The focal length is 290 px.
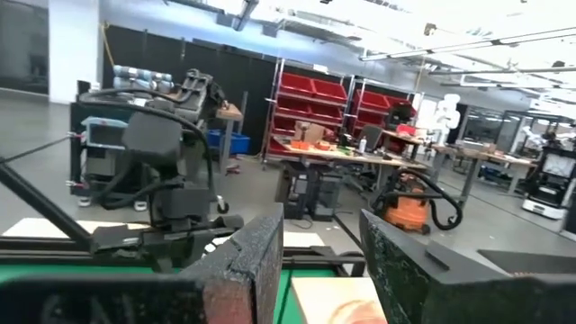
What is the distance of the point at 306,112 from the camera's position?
3916mm

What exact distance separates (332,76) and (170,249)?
160.60 inches

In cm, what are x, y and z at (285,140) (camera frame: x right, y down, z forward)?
(-3.5, -23.9, 313.5)

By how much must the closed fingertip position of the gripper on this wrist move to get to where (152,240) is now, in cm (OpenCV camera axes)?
(-17.6, 7.5, 24.1)

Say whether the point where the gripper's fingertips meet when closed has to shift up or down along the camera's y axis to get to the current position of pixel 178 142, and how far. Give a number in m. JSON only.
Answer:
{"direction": "up", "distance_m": 0.042}

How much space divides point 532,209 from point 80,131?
6.001 meters

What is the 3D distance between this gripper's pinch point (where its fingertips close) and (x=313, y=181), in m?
2.795

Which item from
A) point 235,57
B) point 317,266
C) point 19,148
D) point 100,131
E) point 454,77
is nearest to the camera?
point 317,266

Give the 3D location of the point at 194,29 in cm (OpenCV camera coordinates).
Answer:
(-144.9, -205.9, 444.7)

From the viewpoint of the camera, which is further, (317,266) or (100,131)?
(100,131)

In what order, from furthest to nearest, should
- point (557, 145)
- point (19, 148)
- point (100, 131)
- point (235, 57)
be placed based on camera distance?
point (557, 145), point (235, 57), point (19, 148), point (100, 131)

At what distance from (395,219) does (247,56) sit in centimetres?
277.5

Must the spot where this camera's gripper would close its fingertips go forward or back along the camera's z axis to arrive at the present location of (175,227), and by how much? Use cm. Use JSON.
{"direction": "forward", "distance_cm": 25.8}

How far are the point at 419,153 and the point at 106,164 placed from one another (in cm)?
335.8

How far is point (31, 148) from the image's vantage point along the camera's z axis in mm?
3048

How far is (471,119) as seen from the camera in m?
5.162

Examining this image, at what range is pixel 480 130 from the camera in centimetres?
514.9

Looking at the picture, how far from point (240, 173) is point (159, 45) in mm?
1818

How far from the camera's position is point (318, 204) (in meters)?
3.002

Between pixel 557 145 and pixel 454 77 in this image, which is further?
pixel 454 77

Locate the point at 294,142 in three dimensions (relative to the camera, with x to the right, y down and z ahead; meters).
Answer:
(0.058, -0.209, 2.975)

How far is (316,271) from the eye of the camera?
26.46 inches

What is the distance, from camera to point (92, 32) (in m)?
4.017

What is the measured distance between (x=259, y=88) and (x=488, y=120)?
408.2cm

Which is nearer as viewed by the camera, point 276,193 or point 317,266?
point 317,266

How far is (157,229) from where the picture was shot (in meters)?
0.362

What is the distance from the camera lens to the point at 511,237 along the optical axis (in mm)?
3484
